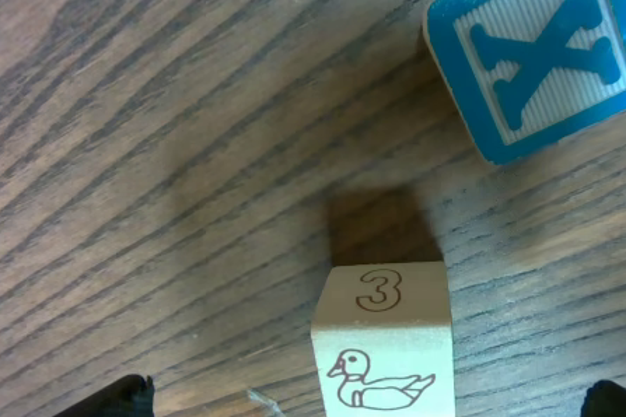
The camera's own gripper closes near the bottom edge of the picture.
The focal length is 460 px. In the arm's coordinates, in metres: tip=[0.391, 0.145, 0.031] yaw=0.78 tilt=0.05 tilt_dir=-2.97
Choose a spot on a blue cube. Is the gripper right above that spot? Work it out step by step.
Blue cube: at (542, 51)
Going straight down, the gripper lands at: (381, 381)
Offset right in the picture ≈ 0.025 m
Offset up in the picture ≈ 0.068 m
Picture right, in the arm's axes = (cos(yaw), sin(yaw)) = (cos(0.78), sin(0.78)) = (0.711, 0.703)
Picture up, in the arm's axes = (-sin(yaw), cos(yaw)) = (-0.703, 0.711)
Move = offset right · picture right + offset up · picture up = 0.025 · (0.711, 0.703) + 0.068 · (-0.703, 0.711) = (-0.030, 0.066) m
Goal = tip + move = (0.391, 0.145) + (-0.030, 0.066) = (0.361, 0.211) m
Distance to move = √((-0.030)² + 0.066²) = 0.072 m
Lined up (within 0.02 m)? 0.072 ≥ 0.02, so no
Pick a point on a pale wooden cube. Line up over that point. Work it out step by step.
Pale wooden cube: at (380, 329)
Going straight down, the gripper lands at: (381, 381)
Offset right in the picture ≈ 0.000 m
Offset up in the picture ≈ 0.013 m
Picture right, in the arm's axes = (cos(yaw), sin(yaw)) = (cos(0.78), sin(0.78)) = (0.711, 0.703)
Picture up, in the arm's axes = (-sin(yaw), cos(yaw)) = (-0.703, 0.711)
Move = offset right · picture right + offset up · picture up = 0.000 · (0.711, 0.703) + 0.013 · (-0.703, 0.711) = (-0.009, 0.009) m
Goal = tip + move = (0.391, 0.145) + (-0.009, 0.009) = (0.382, 0.154) m
Distance to move = √((-0.009)² + 0.009²) = 0.013 m
Already lined up (within 0.02 m)? 0.013 < 0.02, so yes
